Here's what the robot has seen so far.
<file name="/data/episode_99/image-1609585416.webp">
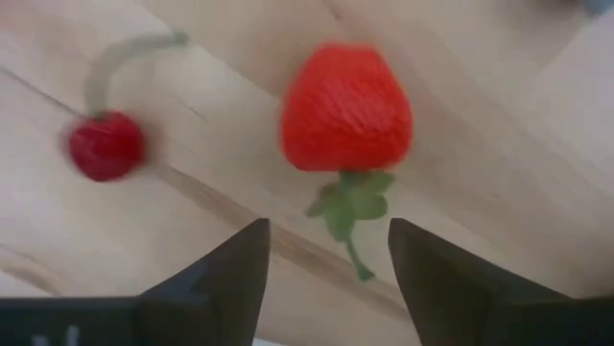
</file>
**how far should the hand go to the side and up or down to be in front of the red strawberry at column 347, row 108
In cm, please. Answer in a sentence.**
To point right at the red strawberry at column 347, row 108, I need to shift 0.1cm right and 4.3cm up.

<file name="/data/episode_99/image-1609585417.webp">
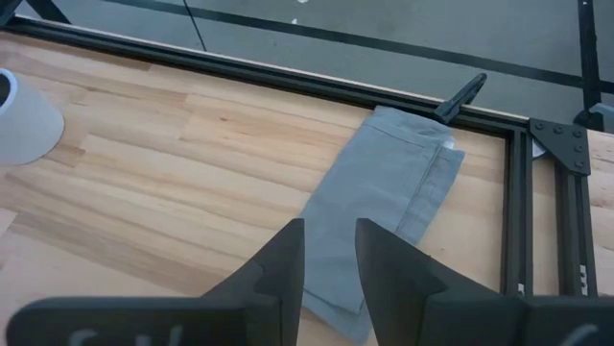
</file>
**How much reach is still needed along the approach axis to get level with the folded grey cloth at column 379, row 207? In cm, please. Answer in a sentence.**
The forward distance from the fingertips along the tool axis to the folded grey cloth at column 379, row 207 is 21.6cm.

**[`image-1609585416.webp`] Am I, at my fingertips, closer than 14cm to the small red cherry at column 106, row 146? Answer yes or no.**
yes

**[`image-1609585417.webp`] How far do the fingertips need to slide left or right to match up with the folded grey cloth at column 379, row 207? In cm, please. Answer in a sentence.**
The horizontal offset in the image from the tool tip to the folded grey cloth at column 379, row 207 is 7.2cm right.

